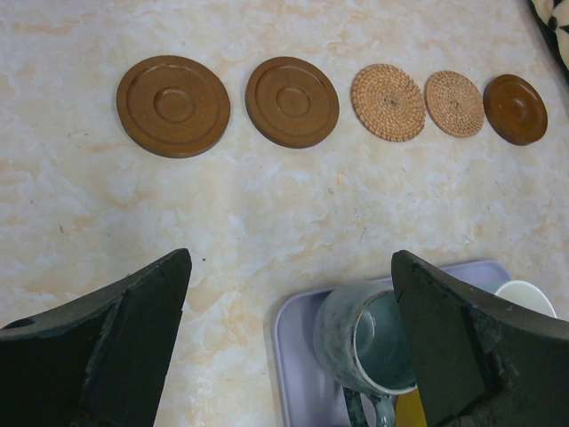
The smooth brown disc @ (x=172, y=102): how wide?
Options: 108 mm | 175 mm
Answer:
108 mm
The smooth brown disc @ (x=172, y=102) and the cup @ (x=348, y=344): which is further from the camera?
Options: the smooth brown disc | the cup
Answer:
the smooth brown disc
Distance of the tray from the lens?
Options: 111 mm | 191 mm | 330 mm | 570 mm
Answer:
330 mm
